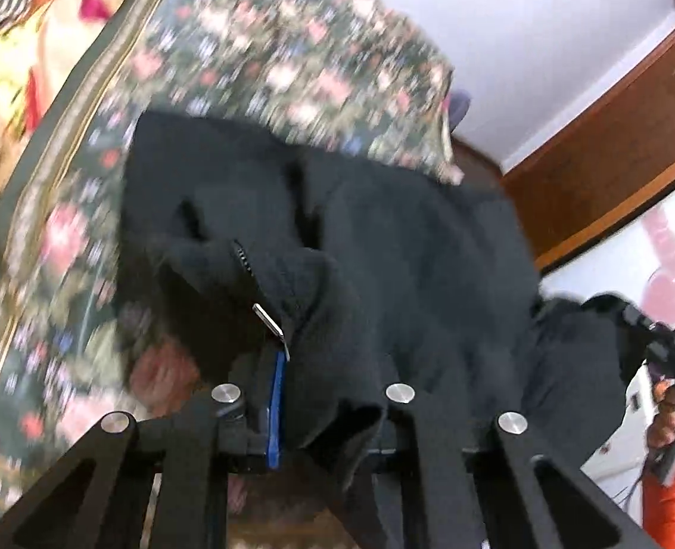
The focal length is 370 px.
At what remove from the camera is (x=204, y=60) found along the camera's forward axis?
1.382 feet

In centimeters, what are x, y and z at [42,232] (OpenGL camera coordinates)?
(-25.5, 2.8, -23.9)

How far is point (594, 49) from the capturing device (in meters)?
1.407

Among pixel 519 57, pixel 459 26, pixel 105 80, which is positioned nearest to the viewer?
pixel 105 80

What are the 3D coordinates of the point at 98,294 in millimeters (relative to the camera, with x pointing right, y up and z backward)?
(-195, -22, -254)

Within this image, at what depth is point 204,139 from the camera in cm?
32.4

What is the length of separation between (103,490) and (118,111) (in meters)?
0.411

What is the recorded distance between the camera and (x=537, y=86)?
5.565ft

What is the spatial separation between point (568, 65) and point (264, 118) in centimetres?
207.3

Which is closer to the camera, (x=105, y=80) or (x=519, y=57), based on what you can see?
(x=105, y=80)

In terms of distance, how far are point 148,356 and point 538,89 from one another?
227.5cm

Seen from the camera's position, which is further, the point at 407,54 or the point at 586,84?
the point at 586,84

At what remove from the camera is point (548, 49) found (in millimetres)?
1452

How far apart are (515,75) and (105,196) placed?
2068mm

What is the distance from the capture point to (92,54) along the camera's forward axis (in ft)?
1.060

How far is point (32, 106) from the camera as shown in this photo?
263 mm

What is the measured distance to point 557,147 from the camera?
193.2 centimetres

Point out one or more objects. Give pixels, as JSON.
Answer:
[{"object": "black garment", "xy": [404, 252]}]
